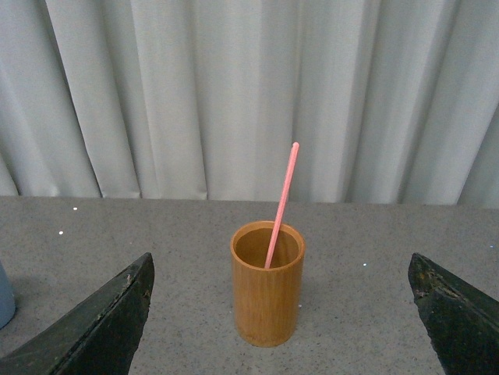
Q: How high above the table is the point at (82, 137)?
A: 0.134 metres.
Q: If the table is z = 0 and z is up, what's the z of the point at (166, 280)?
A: 0.000 metres.
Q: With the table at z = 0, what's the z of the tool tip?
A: 0.282 metres.
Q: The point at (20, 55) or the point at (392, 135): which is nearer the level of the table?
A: The point at (392, 135).
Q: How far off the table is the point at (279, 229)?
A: 0.124 metres.
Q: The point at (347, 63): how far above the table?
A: 0.269 metres.
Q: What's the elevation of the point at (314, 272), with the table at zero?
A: 0.000 metres.
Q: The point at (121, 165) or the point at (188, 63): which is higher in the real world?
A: The point at (188, 63).
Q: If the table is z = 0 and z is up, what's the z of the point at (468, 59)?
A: 0.272 metres.
